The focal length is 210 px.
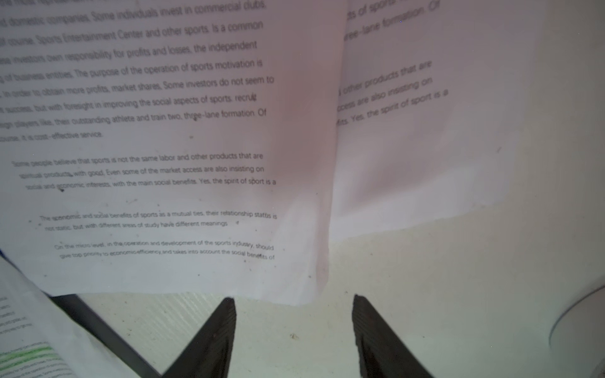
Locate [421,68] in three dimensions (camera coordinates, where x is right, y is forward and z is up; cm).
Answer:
(5.8, 9.4, 5.0)

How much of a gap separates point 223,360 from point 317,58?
12.1cm

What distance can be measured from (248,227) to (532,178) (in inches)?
6.16

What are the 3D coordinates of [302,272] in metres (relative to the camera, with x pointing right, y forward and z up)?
(0.007, 0.140, -0.052)

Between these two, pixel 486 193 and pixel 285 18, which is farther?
pixel 486 193

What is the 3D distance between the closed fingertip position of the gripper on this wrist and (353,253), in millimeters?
58

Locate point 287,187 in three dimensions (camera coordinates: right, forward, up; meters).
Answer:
(-0.002, 0.117, 0.000)

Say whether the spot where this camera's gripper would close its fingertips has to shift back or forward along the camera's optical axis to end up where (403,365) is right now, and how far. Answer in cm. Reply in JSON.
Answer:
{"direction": "back", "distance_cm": 3.6}

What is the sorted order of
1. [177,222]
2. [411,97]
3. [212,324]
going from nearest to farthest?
[212,324] < [411,97] < [177,222]

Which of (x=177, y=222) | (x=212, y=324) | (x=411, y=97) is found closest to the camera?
(x=212, y=324)

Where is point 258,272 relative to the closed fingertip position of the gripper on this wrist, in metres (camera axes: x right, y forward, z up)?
(-0.021, 0.047, -0.002)

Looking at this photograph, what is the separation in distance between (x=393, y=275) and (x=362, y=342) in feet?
0.23

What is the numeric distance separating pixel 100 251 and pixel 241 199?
0.10 m

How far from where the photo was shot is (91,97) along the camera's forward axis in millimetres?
101

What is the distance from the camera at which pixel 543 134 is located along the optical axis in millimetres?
104

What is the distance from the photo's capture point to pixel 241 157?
111 millimetres

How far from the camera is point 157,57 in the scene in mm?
94

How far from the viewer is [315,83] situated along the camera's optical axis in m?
0.10

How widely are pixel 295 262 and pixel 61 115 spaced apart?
144mm

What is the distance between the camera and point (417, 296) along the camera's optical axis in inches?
5.81

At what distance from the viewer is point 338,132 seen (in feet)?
0.35

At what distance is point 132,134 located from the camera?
108mm

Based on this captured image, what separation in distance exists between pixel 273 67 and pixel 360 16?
4.0 cm

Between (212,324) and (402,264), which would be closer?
(212,324)

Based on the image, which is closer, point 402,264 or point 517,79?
point 517,79

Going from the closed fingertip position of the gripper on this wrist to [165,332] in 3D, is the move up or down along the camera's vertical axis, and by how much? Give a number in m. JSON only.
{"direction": "down", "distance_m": 0.056}

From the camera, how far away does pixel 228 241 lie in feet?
0.43
